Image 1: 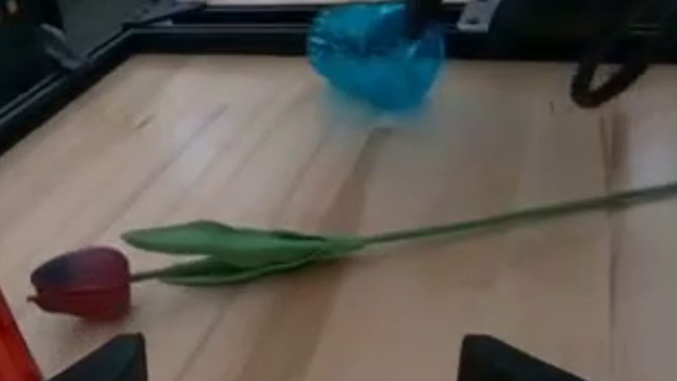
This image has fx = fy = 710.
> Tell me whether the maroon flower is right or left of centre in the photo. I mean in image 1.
left
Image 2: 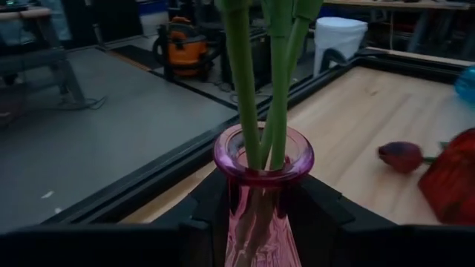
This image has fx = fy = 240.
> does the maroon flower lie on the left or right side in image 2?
right
